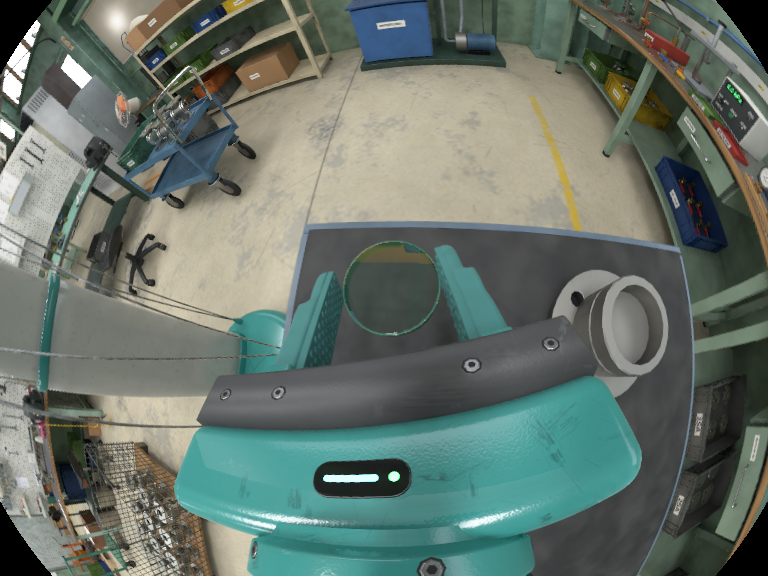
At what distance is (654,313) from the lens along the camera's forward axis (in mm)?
137

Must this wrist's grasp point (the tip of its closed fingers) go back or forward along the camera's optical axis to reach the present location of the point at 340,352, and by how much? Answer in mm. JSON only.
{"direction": "forward", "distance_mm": 88}

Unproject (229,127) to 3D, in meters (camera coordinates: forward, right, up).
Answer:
(1.413, -1.096, 1.139)

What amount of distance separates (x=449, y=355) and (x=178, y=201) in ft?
7.879

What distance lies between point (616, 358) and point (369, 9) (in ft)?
7.958

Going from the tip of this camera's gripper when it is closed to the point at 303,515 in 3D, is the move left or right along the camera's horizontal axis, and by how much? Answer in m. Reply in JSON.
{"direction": "left", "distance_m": 0.017}

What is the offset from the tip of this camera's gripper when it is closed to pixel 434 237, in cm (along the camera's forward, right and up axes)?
(10.3, 4.8, 4.2)

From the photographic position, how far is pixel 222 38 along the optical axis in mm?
1632

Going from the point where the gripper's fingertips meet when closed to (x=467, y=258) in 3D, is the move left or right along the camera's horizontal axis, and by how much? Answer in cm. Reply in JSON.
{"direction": "right", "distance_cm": 7.8}

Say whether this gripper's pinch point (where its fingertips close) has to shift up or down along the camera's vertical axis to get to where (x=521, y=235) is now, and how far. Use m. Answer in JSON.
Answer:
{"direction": "up", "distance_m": 0.044}

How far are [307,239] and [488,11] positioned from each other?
9.817 feet

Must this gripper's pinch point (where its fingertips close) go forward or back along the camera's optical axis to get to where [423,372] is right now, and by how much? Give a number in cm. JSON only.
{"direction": "back", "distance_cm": 9.3}

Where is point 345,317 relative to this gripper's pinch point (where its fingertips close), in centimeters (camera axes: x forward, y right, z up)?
(9.7, -3.9, -3.6)

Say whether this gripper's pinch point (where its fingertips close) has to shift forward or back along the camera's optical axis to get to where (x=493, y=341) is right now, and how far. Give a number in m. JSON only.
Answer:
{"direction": "back", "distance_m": 0.091}

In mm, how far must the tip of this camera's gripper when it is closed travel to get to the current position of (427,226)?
131

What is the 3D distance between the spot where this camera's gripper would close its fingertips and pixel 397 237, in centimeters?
11.9

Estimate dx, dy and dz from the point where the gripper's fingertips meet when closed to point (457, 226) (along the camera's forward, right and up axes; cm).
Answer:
(10.4, 7.3, 5.4)

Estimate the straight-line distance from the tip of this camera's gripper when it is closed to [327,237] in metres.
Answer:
0.149

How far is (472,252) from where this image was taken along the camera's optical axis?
9.57 inches

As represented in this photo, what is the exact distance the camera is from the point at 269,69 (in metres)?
1.723
